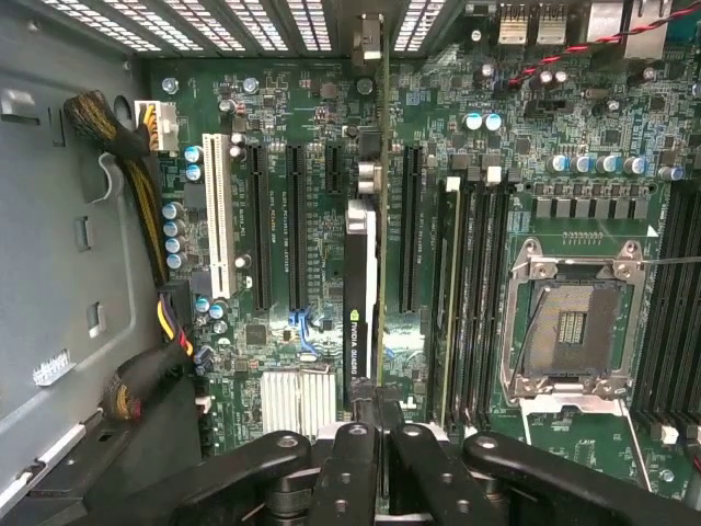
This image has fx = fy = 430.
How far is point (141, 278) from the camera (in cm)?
22.8
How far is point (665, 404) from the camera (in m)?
0.25
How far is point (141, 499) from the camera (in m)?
0.08
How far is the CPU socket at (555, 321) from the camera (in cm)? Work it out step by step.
Real size: about 7.7 cm
Edge pixels: (504, 320), (636, 323)
Size in the image = sqrt((636 - 504)^2 + (323 - 320)^2) = 132 px
Distance from the camera = focal length * real size / size in the image = 430 * 7.7 / 132 = 25.1 cm
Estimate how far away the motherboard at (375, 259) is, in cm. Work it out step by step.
Real size: about 26.9 cm
Edge pixels: (171, 253), (657, 268)
Size in the image = sqrt((657 - 171)^2 + (268 - 253)^2) = 486 px
Distance from the camera = focal length * real size / size in the image = 430 * 26.9 / 486 = 23.8 cm
